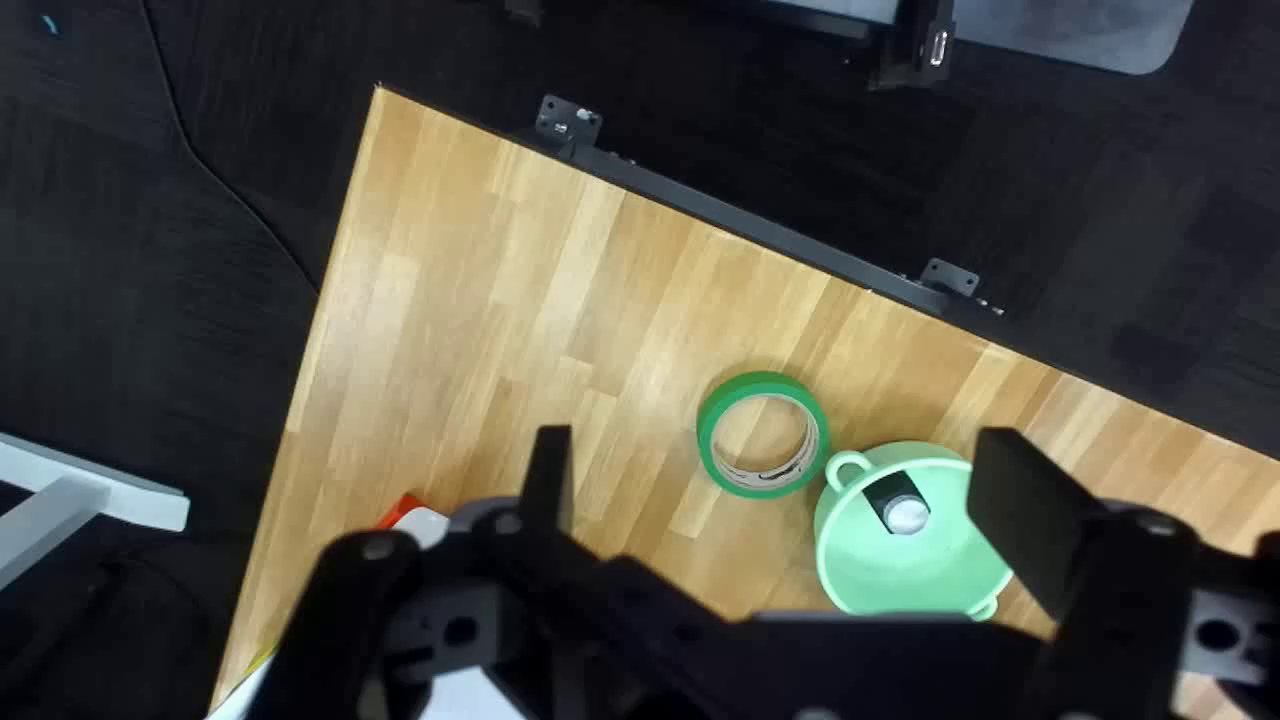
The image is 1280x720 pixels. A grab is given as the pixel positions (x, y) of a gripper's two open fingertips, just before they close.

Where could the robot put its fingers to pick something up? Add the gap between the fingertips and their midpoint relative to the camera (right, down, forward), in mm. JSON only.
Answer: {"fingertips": [[704, 476], [745, 456]], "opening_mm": 38, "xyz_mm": [69, 83, 591]}

